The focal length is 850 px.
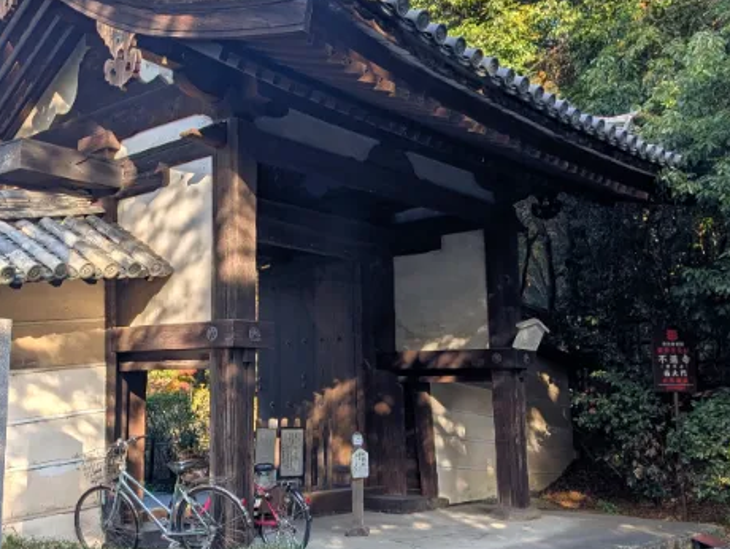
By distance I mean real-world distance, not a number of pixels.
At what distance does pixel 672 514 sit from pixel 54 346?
24.4 feet

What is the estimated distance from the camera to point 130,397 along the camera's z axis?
24.7 feet

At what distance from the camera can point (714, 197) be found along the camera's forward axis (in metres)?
9.62

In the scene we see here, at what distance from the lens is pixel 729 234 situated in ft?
33.6

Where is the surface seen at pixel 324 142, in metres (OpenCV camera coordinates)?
(-0.37, -1.20, 7.68)

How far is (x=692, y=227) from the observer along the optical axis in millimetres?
10565

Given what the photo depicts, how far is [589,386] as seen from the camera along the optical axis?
11834 mm

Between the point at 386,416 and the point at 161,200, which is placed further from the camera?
the point at 386,416

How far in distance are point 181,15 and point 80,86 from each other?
8.36ft

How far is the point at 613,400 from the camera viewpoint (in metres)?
10.8

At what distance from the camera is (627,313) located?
11243mm

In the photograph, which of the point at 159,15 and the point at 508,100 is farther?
the point at 508,100

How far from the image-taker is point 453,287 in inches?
392

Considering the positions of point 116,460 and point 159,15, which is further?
point 116,460

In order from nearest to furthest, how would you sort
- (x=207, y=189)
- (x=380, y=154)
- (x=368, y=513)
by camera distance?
(x=207, y=189)
(x=380, y=154)
(x=368, y=513)

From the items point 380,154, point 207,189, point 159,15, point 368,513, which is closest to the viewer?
point 159,15

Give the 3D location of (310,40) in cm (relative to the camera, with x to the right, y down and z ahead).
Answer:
(-35, -148, 532)

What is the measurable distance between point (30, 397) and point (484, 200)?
5.39 m

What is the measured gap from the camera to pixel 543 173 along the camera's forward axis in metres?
9.30

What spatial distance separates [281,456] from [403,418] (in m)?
1.93

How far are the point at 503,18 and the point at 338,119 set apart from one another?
12297mm

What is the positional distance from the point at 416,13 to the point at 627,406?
6518 mm

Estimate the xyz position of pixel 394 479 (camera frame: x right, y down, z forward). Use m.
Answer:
(0.34, 2.45, 10.25)
